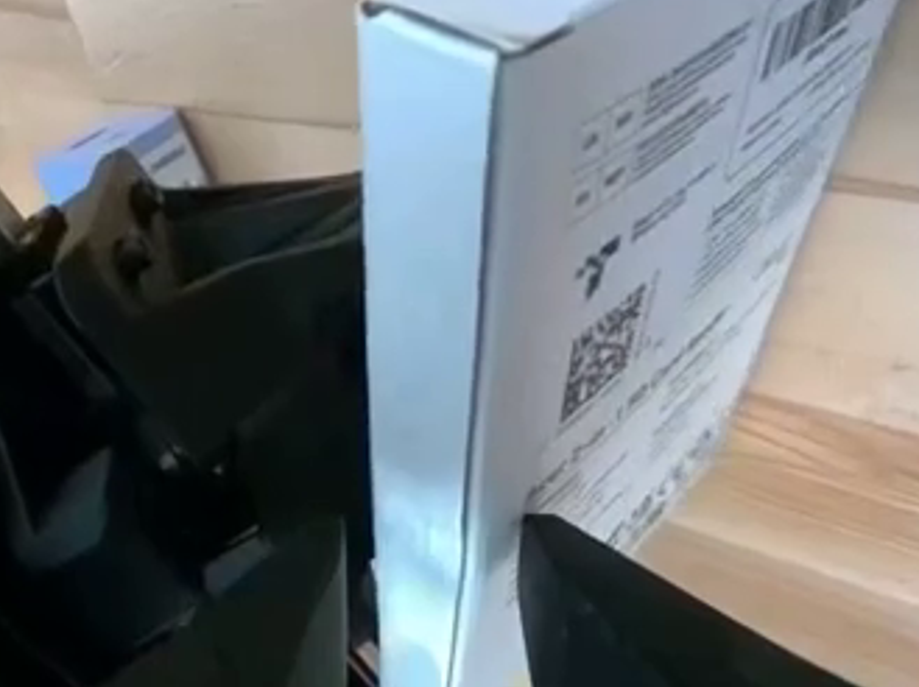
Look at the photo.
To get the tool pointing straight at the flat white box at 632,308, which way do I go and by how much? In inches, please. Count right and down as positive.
(0.8, -1.2)
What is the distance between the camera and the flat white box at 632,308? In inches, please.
4.0
